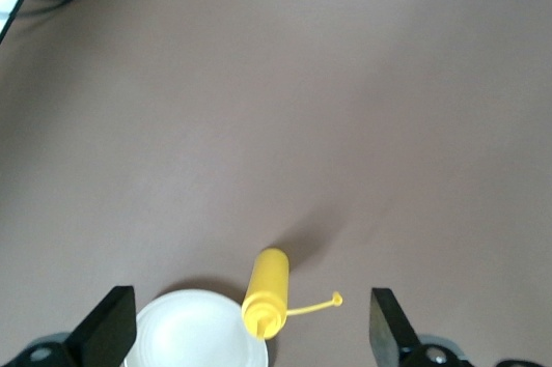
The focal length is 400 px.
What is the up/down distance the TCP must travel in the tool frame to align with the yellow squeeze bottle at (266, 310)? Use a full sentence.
Looking through the wrist camera, the vertical separation between the gripper's forward line and the yellow squeeze bottle at (266, 310) is 13.5 cm down.

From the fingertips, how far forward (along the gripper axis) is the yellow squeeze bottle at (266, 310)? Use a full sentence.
Along the gripper's pointing direction, the yellow squeeze bottle at (266, 310) lies ahead of the fingertips by 23.8 cm.

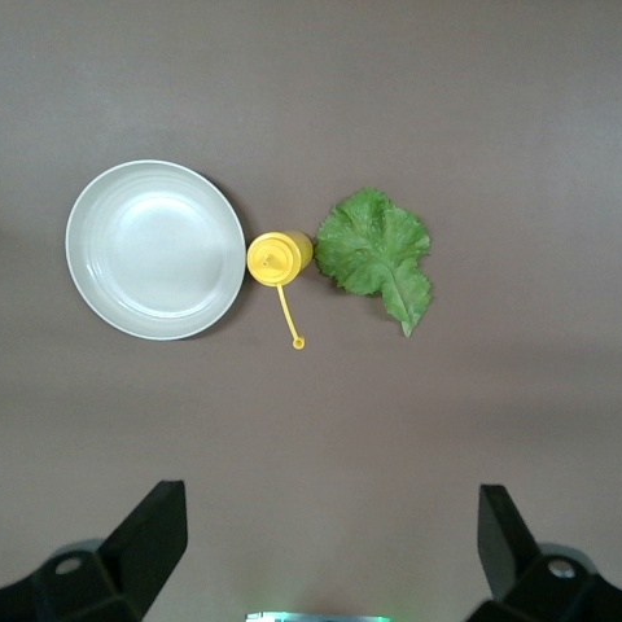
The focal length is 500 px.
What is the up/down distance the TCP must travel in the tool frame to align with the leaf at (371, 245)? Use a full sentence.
Looking through the wrist camera, the vertical separation between the gripper's forward line and the leaf at (371, 245) is 8.8 cm up.

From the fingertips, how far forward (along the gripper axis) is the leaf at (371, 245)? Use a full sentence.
Along the gripper's pointing direction, the leaf at (371, 245) lies ahead of the fingertips by 41.6 cm.

